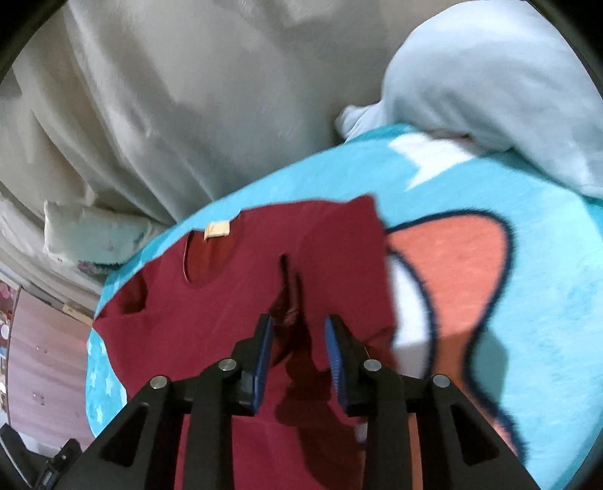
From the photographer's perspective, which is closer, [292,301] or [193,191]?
[292,301]

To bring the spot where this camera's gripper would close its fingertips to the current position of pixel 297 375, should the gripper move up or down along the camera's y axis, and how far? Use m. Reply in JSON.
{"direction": "down", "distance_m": 0.046}

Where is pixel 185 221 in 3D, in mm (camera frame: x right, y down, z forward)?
(-210, -70, 394)

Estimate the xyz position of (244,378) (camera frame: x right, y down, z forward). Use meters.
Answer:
(-0.019, 0.043, 0.074)

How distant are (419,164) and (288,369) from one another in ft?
0.74

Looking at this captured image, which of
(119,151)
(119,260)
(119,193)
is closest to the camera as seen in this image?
(119,151)

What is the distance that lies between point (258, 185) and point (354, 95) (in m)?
0.20

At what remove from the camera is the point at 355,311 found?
0.499 ft

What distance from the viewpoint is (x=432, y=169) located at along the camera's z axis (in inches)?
7.52

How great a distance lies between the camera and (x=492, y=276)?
0.12 m

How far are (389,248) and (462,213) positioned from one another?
2.88 inches

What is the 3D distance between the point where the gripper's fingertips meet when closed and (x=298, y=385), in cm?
5.5

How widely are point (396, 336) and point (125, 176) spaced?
0.50m

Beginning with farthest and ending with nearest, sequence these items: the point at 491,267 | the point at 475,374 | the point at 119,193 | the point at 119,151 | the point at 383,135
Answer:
the point at 119,193 > the point at 119,151 > the point at 383,135 > the point at 491,267 > the point at 475,374

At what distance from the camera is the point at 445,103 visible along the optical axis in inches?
5.91

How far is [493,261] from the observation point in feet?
0.41

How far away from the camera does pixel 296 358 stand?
0.16 m

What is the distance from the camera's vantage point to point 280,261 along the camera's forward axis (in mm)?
213

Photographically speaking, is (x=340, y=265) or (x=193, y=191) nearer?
(x=340, y=265)

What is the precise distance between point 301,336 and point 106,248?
509 mm

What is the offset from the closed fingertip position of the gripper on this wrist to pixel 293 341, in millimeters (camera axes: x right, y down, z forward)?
(-4, 25, 37)

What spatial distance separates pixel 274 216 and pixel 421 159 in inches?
6.86

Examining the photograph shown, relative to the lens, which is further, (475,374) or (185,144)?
(185,144)

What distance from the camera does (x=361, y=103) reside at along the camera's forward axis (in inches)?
11.24

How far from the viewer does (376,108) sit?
27.1 cm

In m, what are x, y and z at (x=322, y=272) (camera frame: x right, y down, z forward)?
(0.018, 0.010, 0.177)

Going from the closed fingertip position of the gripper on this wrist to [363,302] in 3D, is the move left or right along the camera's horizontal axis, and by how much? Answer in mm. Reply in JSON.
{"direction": "right", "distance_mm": 44}
